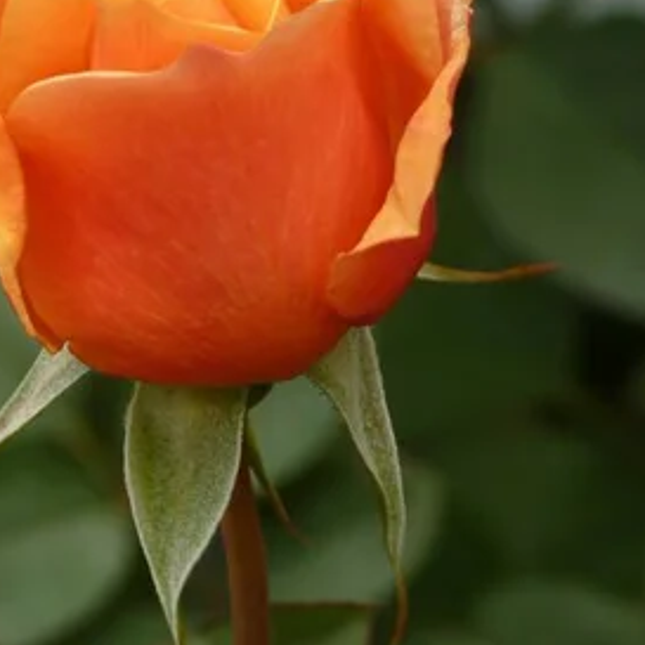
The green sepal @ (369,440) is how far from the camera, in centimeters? 35.6 cm.
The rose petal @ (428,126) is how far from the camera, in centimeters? 33.5 cm.
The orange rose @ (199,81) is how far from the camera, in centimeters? 33.4 cm.
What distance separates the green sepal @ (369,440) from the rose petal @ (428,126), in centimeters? 4.0 cm.
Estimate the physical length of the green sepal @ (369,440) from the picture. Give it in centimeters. 3.2 cm.
